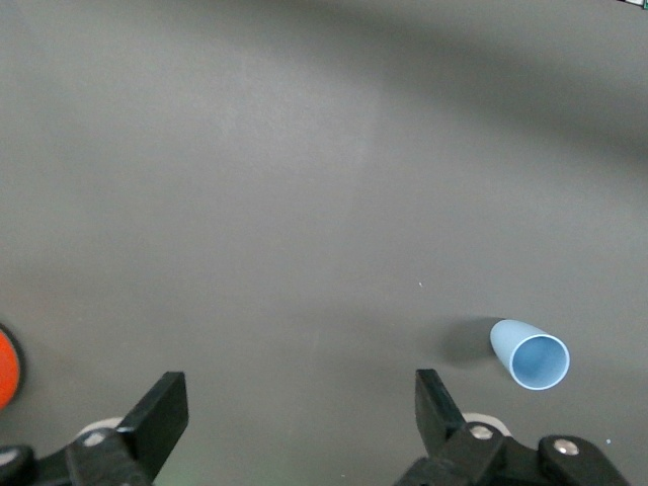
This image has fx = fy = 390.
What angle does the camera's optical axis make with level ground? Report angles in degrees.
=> 83 deg.
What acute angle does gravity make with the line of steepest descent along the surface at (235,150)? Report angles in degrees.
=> 90 deg.
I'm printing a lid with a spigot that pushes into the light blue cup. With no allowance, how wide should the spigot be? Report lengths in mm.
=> 70 millimetres.
